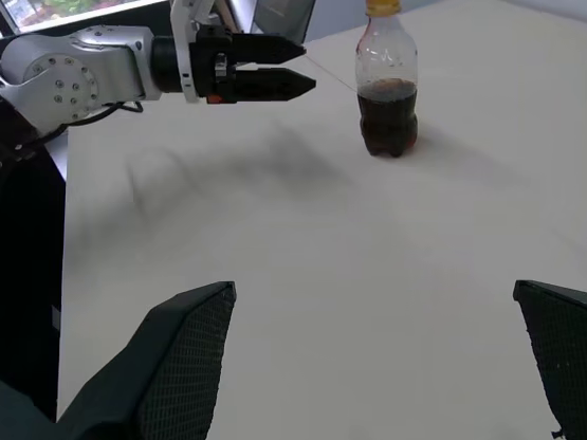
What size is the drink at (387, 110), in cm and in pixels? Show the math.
Real size ~ 7.3 cm
Edge pixels: (386, 79), (389, 153)
Apparent size = sqrt((389 - 386)**2 + (153 - 79)**2) = 74 px
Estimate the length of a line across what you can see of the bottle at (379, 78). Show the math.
Real size ~ 5.6 cm
Edge pixels: (356, 78), (417, 78)
Apparent size = 417 - 356 = 61 px
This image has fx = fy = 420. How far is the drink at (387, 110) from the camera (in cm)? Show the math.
Distance = focal length * real size / apparent size = 420 * 7.3 / 74 = 41.4 cm
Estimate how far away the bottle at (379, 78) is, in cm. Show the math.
Distance = focal length * real size / apparent size = 420 * 5.6 / 61 = 38.6 cm
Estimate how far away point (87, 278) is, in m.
0.364
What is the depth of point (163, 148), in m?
0.508
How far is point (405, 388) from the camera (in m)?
0.249
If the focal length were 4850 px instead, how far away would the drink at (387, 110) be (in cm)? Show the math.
Distance = focal length * real size / apparent size = 4850 * 7.3 / 74 = 478.4 cm
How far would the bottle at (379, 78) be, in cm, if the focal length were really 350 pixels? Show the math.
Distance = focal length * real size / apparent size = 350 * 5.6 / 61 = 32.1 cm
